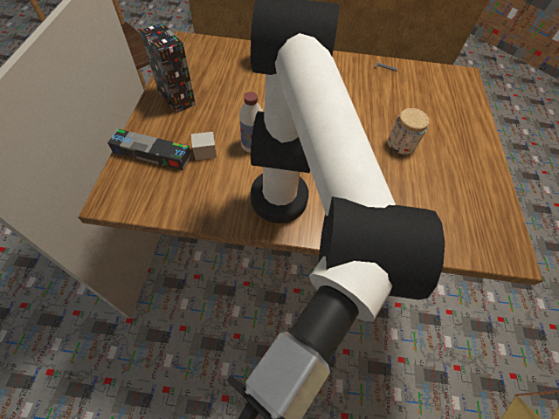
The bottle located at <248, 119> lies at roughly 76.0cm from the camera.
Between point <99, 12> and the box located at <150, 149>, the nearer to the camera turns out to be the box located at <150, 149>.
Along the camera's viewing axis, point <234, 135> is 87.9cm out.
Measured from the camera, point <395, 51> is 129.1cm away.
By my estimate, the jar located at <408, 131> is 80.9cm from the camera.
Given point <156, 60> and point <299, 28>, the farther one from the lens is point <156, 60>.
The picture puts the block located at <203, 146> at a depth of 79.5cm.
